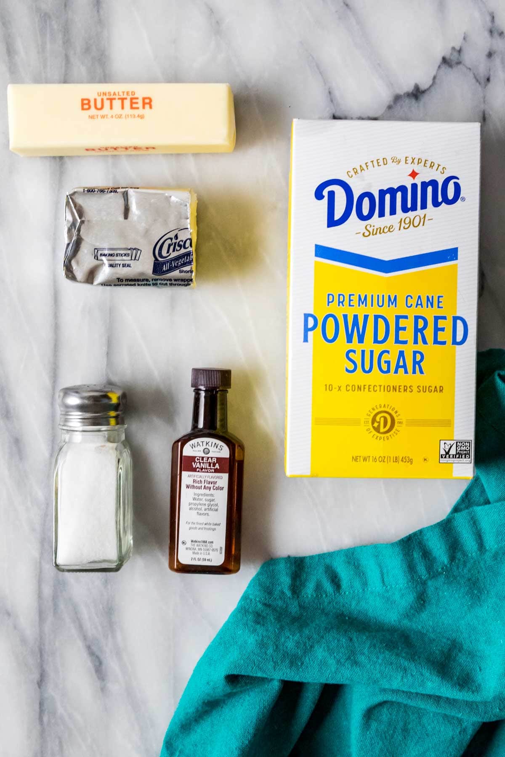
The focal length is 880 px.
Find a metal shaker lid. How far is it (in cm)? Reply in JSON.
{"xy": [91, 406], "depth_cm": 46.1}
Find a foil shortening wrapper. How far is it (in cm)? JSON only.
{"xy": [129, 237], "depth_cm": 46.0}
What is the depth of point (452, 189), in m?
0.447
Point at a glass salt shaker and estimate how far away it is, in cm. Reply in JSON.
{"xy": [92, 480], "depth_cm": 46.7}
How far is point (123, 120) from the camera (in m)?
0.463
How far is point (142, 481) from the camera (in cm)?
49.5
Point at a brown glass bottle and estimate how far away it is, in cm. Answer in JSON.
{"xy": [207, 484], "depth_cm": 46.5}
